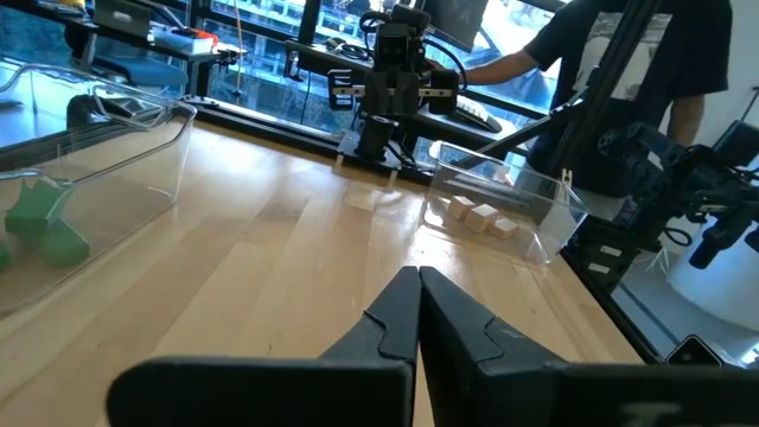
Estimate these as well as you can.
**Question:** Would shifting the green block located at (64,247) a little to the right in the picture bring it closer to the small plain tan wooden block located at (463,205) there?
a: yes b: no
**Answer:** a

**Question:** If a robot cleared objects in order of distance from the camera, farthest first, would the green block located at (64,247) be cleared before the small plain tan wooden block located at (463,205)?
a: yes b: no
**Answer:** b

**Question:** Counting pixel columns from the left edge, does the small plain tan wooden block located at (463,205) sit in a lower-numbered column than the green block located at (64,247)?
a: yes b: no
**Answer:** b

